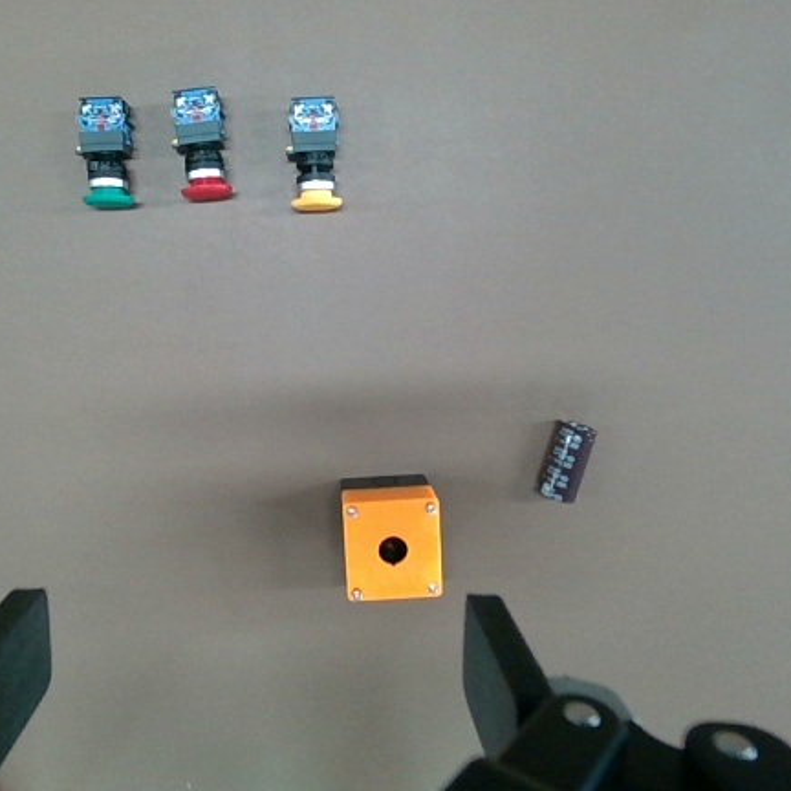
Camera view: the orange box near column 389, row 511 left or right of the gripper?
right

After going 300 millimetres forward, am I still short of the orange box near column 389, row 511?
yep

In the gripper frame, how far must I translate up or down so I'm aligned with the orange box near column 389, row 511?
99 millimetres down

